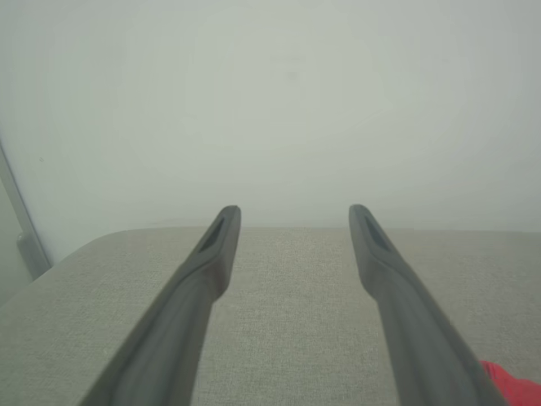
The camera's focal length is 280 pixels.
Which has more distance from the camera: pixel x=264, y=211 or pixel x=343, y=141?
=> Pixel x=264, y=211.
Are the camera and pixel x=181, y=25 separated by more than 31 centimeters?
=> Yep.
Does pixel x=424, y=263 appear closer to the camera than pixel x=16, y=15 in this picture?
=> Yep.
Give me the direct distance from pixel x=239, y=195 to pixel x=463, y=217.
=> 55.3 centimeters.
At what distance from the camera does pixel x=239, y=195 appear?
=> 69.1 centimeters.
